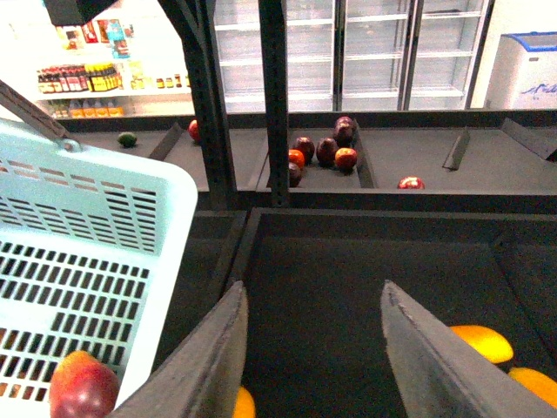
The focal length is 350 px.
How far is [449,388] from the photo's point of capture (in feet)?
0.213

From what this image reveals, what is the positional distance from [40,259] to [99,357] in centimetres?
15.3

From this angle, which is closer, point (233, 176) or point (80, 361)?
point (80, 361)

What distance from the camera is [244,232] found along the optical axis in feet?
2.684

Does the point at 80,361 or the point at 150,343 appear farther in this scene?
the point at 80,361

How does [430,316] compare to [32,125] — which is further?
[32,125]

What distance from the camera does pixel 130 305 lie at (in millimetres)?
451

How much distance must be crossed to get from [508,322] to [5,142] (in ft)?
2.558

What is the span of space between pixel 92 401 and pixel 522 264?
819 millimetres

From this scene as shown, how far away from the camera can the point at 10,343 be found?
416 mm

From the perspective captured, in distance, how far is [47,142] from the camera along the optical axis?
0.316m

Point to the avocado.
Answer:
[127, 140]

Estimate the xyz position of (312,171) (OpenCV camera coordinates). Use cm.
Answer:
(10.5, -13.0, 109.9)

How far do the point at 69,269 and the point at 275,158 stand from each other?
486 mm

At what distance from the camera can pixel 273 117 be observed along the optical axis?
0.769 m

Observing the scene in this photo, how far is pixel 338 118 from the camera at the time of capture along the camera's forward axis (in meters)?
1.341

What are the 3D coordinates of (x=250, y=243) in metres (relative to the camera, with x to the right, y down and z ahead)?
(-0.064, 0.068, 0.777)

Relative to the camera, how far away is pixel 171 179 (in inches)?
13.09
